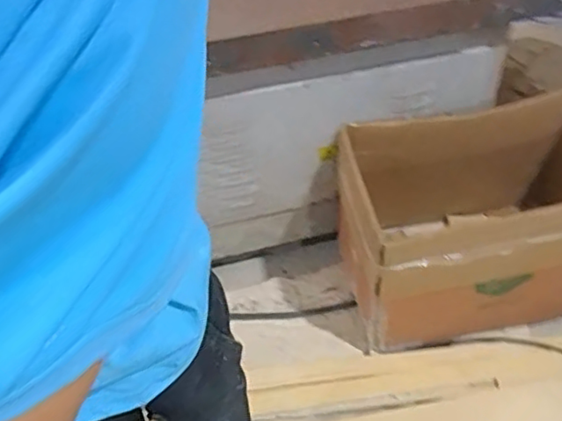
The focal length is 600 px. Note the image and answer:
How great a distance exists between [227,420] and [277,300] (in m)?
0.90

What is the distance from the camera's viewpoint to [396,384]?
4.404 feet

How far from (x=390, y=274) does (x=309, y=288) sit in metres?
0.46

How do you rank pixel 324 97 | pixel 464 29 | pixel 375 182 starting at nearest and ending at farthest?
pixel 464 29
pixel 324 97
pixel 375 182

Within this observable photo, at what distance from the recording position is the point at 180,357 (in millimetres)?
541

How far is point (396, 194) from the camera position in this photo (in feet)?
4.75

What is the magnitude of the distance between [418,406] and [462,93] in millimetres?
704

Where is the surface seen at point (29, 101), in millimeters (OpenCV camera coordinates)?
(-63, -27, 156)

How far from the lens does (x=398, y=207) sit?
4.844 ft

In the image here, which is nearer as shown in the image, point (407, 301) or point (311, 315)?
point (407, 301)

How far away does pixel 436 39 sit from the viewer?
3.795 feet

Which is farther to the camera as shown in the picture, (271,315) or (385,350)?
(271,315)

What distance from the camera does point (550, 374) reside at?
129.7cm

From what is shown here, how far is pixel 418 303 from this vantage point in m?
1.24

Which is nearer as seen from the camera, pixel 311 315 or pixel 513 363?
pixel 513 363

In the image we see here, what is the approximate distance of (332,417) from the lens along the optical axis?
4.356 ft

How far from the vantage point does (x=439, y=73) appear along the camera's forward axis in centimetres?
125.7

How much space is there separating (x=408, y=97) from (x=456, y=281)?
40.9cm

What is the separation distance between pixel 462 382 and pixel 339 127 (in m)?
0.64

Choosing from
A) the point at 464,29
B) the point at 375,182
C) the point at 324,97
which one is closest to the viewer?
the point at 464,29

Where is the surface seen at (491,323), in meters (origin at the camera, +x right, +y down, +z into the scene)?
(0.488, 0.261, 1.355)

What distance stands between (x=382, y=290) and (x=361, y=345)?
0.29 meters

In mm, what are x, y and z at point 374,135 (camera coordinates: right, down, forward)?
(209, -167, 1325)
